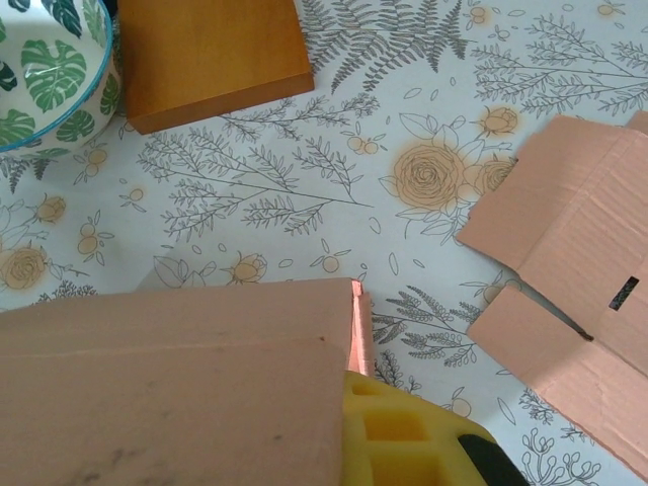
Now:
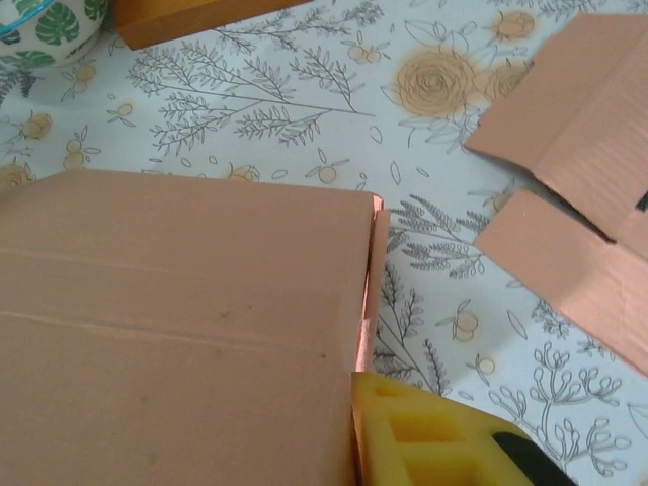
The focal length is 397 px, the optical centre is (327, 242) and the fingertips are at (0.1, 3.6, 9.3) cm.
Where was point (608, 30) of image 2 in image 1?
[581, 136]
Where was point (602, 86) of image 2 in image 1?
[578, 193]
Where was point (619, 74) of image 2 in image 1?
[592, 182]
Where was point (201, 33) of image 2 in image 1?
[208, 120]
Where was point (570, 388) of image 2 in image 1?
[555, 471]
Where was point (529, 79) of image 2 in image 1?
[513, 175]
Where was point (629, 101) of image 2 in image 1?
[601, 208]
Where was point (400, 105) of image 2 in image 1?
[397, 197]
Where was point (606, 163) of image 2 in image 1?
[583, 265]
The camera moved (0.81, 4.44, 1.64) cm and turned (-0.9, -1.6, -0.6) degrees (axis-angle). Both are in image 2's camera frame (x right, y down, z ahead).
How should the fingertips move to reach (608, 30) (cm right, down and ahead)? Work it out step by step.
In image 1: (581, 136)
Lens distortion: small
With the camera's turn undone = (581, 136) rotated by (0.9, 1.6, 0.6) degrees = (599, 130)
Shift in y = 130 − 30 = 100 px
Pixels from centre = 130 − 242 = -112 px
Depth = (focal length × move down − pixels from centre × move ahead) / shift = (397 × 4.44 − (-112) × 1.64) / 100 = (1762.68 − (-183.68)) / 100 = 1946.36 / 100 = 19.5 cm
Right of the camera ≈ 14.0 cm
Down from the camera ≈ -10.6 cm
Offset = (right, down, depth) − fingertips = (14.0, -10.6, 19.5) − (0.1, 3.6, 9.3) = (13.9, -14.2, 10.2) cm
Would the fingertips close on that exact spot? no
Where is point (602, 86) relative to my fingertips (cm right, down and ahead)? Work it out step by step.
In image 1: (578, 193)
Lens distortion: small
With the camera's turn undone = (578, 193) rotated by (0.9, 1.6, 0.6) degrees = (595, 188)
Shift in y = 188 − 86 = 102 px
Pixels from centre = 188 − 242 = -54 px
Depth = (focal length × move down − pixels from centre × move ahead) / shift = (397 × 4.44 − (-54) × 1.64) / 102 = (1762.68 − (-88.56)) / 102 = 1851.24 / 102 = 18.1 cm
Right of the camera ≈ 12.8 cm
Down from the camera ≈ -7.2 cm
Offset = (right, down, depth) − fingertips = (12.8, -7.2, 18.1) − (0.1, 3.6, 9.3) = (12.7, -10.8, 8.8) cm
Would the fingertips close on that exact spot? no
